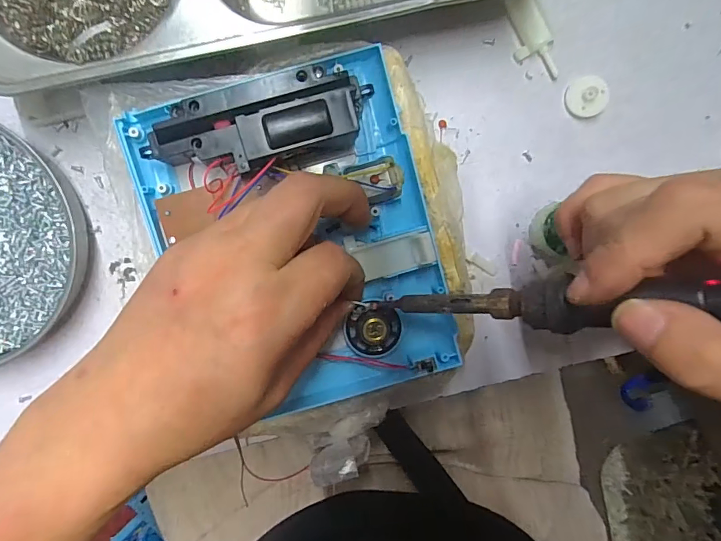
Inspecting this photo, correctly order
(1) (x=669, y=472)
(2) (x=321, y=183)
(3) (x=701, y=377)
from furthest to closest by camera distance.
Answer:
(1) (x=669, y=472) > (2) (x=321, y=183) > (3) (x=701, y=377)

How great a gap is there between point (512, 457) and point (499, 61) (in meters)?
0.287

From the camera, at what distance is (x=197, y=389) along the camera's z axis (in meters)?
0.149

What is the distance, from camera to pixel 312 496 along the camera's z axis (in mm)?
321

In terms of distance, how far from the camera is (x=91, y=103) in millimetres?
203

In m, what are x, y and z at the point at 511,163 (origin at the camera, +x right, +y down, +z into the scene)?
(0.088, -0.063, 0.265)

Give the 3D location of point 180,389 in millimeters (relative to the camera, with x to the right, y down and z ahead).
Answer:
(-63, 42, 148)

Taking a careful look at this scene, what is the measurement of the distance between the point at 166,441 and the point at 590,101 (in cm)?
27.9

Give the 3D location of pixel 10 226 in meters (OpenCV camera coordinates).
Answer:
(-0.195, -0.024, 0.228)

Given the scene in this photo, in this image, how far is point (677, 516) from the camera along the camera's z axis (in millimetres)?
857

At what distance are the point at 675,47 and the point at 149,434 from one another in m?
0.341

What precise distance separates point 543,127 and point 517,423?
221 mm

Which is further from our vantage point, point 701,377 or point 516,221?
point 516,221

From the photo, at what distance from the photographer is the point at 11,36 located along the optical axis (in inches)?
7.45

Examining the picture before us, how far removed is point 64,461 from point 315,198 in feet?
0.438

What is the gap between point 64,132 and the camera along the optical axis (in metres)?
0.233

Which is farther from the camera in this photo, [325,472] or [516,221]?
[516,221]

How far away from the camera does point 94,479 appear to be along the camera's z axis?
0.492ft

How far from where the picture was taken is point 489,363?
27.6 centimetres

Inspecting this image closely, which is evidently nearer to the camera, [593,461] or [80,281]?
[80,281]

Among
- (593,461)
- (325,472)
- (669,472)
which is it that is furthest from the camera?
(669,472)

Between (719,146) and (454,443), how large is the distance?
0.263 metres

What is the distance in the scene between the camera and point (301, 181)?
168 millimetres
